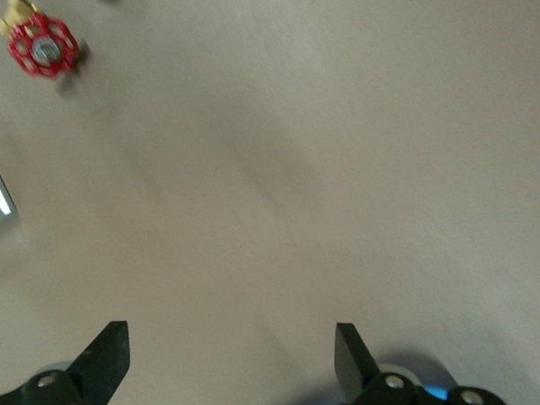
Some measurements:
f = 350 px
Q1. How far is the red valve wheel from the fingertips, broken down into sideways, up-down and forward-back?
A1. Shift 158 millimeters left, 182 millimeters up and 130 millimeters forward.

